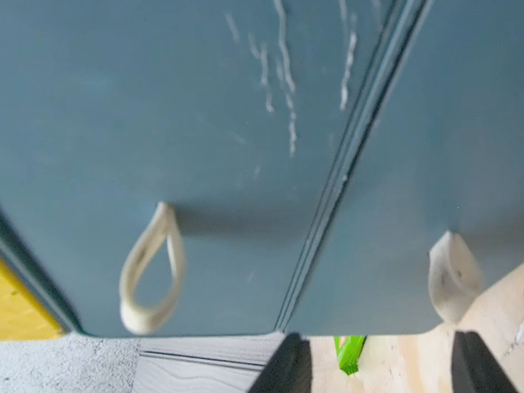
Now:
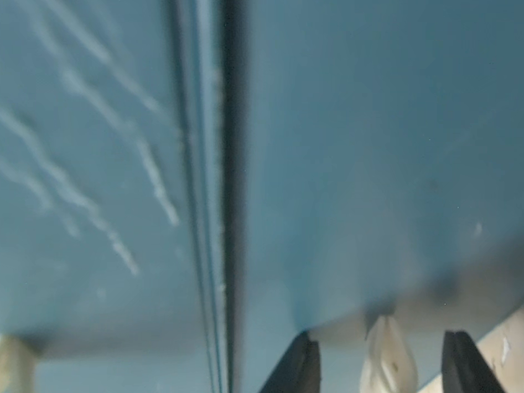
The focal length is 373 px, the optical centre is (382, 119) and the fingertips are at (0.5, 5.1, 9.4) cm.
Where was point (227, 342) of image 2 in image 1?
[321, 237]
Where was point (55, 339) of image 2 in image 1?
[198, 215]
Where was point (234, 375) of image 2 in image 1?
[310, 274]
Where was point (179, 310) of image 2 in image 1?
[303, 196]
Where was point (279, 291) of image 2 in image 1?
[381, 190]
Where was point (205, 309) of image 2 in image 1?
[322, 199]
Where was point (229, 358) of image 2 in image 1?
[314, 255]
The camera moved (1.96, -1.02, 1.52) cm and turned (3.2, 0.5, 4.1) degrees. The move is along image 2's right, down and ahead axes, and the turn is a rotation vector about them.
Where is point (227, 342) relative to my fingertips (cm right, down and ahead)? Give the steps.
In image 1: (321, 237)
Lens distortion: small
Without the rotation = (321, 237) rotated by (-3.2, -0.5, -4.1) degrees = (326, 265)
Disparity in x = 326 − 227 = 99 px
Pixels from centre = 326 − 382 = -56 px
Depth = (focal length × move right − pixels from centre × move ahead) ÷ disparity = (373 × 1.96 − (-56) × 1.52) ÷ 99 = (731.08 − (-85.12)) ÷ 99 = 816.2 ÷ 99 = 8.2 cm
Right of the camera ≈ -3.4 cm
Down from the camera ≈ 4.6 cm
From the fingertips = (right, down, depth) − fingertips = (-3.4, 4.6, 8.2) − (0.5, 5.1, 9.4) = (-3.9, -0.5, -1.2) cm
Would the fingertips close on that exact spot? maybe
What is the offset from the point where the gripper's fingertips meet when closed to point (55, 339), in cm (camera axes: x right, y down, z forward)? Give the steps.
In image 1: (198, 215)
Lens distortion: small
Without the rotation = (198, 215) rotated by (-3.2, -0.5, -4.1) degrees = (199, 251)
Disparity in x = 199 − 55 = 144 px
Pixels from centre = 199 − 382 = -183 px
Depth = (focal length × move right − pixels from centre × move ahead) ÷ disparity = (373 × 1.96 − (-183) × 1.52) ÷ 144 = (731.08 − (-278.16)) ÷ 144 = 1009.24 ÷ 144 = 7.0 cm
Right of the camera ≈ -6.2 cm
Down from the camera ≈ 3.9 cm
From the fingertips = (right, down, depth) − fingertips = (-6.2, 3.9, 7.0) − (0.5, 5.1, 9.4) = (-6.7, -1.2, -2.4) cm
Would the fingertips close on that exact spot? no
